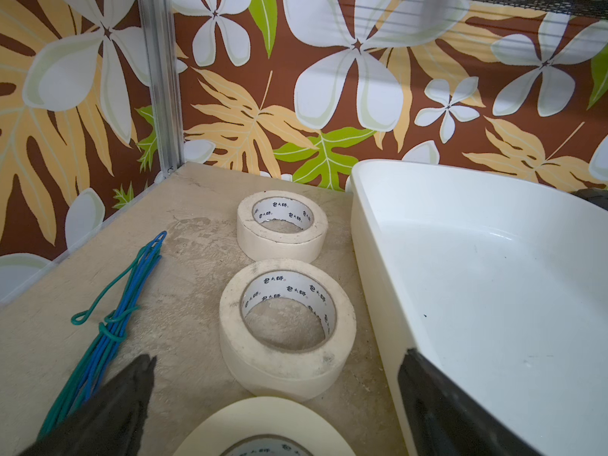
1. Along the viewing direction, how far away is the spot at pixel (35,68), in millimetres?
237 mm
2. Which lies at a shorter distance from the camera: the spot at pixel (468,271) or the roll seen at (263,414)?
the roll seen at (263,414)
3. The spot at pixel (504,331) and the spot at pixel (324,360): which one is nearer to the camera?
the spot at pixel (324,360)
